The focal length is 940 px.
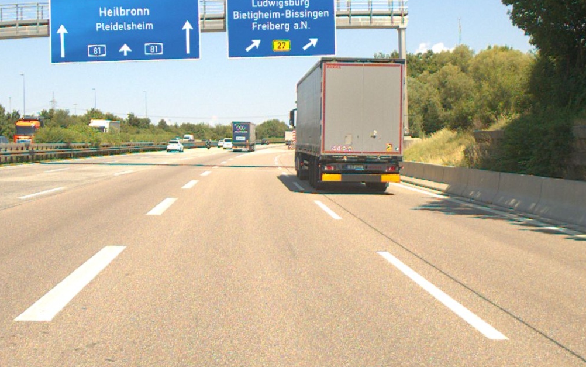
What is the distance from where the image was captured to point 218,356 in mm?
6916

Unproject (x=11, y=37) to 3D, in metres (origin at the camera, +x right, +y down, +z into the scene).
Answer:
(-16.98, -8.36, 55.94)

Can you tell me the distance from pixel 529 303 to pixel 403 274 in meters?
2.13

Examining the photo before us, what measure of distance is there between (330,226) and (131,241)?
15.0ft

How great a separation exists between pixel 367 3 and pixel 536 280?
47.8 meters

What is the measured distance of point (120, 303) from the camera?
899cm

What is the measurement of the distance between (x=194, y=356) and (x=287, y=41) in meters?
50.1

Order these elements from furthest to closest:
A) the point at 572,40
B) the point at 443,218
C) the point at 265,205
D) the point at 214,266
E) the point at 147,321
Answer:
1. the point at 572,40
2. the point at 265,205
3. the point at 443,218
4. the point at 214,266
5. the point at 147,321

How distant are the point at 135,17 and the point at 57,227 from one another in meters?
40.7

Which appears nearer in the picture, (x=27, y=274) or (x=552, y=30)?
(x=27, y=274)

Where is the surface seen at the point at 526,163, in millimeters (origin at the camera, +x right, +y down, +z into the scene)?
(6176, -530, 25365)

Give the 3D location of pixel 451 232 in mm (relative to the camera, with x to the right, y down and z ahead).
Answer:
(2808, 811, 16915)

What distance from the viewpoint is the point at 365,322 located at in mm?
8325

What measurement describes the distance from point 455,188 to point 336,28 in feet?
89.5

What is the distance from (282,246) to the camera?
47.3 feet

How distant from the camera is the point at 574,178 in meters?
20.3

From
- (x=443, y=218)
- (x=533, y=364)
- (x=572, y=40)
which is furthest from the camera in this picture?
(x=572, y=40)

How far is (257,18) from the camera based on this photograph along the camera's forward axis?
56.0 meters

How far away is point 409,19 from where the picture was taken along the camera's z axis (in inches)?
2226

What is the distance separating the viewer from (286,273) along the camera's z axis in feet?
37.2

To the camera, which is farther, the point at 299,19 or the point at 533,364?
the point at 299,19

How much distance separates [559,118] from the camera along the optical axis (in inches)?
990

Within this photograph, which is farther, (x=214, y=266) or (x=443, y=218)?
(x=443, y=218)
